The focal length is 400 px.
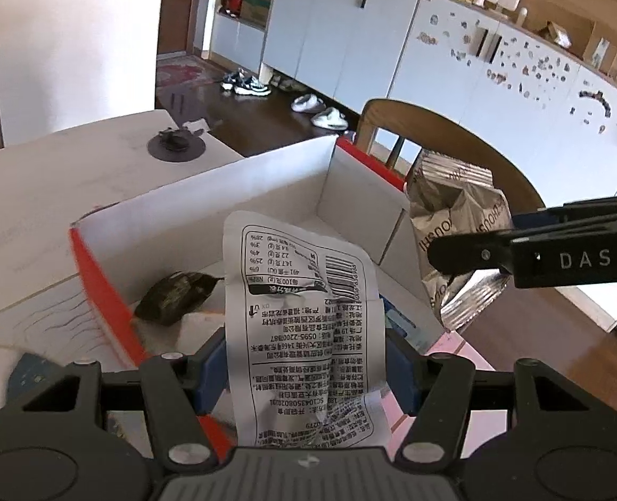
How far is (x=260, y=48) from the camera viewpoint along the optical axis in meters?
2.47

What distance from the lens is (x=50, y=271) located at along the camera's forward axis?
33.1cm

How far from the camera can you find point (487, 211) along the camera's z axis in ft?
0.60

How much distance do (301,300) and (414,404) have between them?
5.9cm

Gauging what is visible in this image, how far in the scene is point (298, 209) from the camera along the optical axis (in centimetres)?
43.8

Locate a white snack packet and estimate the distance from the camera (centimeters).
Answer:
(306, 312), 14.2 centimeters

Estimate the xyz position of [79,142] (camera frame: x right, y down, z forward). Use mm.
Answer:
(-328, -152, 487)

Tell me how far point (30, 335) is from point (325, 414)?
0.28m

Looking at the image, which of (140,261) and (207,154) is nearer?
(140,261)

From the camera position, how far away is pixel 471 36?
5.009 ft

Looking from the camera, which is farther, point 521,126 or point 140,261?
point 521,126

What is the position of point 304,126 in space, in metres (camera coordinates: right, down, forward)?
(-0.026, -0.751, 2.336)

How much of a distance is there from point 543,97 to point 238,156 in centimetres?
151.8

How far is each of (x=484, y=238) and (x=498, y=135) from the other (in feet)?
5.84

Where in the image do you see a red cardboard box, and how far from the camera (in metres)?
(269, 174), 0.367 metres

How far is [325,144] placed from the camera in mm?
399

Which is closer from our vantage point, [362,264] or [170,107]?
[362,264]

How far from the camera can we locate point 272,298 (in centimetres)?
14.2

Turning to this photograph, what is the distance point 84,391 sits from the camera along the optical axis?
7.5cm
